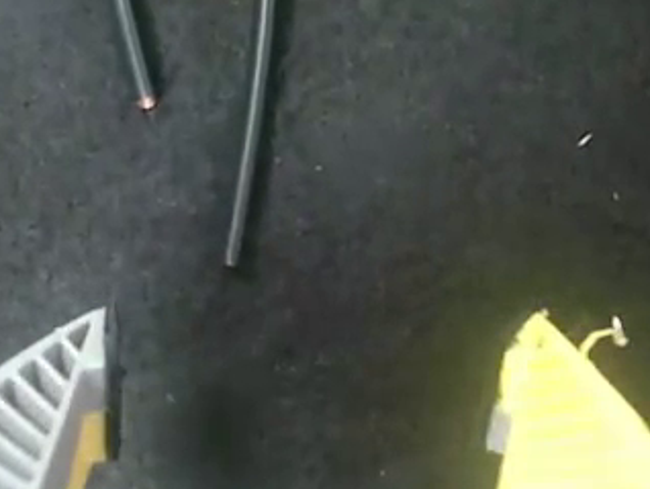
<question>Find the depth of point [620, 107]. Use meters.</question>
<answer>0.147 meters.</answer>
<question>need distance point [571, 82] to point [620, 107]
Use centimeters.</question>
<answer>0.8 centimeters.</answer>
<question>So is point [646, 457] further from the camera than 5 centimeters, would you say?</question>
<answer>Yep.</answer>
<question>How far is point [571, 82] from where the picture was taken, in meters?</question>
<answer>0.147 meters.</answer>
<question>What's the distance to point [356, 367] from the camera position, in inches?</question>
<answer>5.6 inches.</answer>
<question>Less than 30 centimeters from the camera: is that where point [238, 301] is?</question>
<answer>Yep.</answer>
